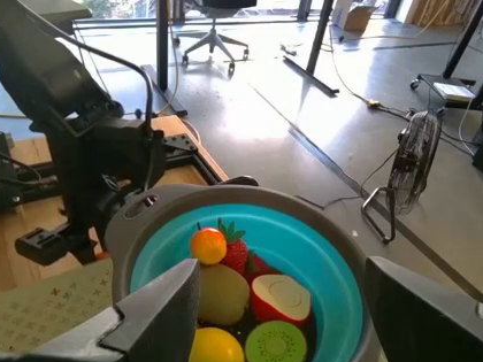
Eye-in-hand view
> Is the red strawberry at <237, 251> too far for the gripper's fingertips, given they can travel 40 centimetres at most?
no
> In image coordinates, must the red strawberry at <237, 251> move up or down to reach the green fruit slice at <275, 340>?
down
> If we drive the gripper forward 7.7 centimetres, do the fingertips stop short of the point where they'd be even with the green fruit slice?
yes
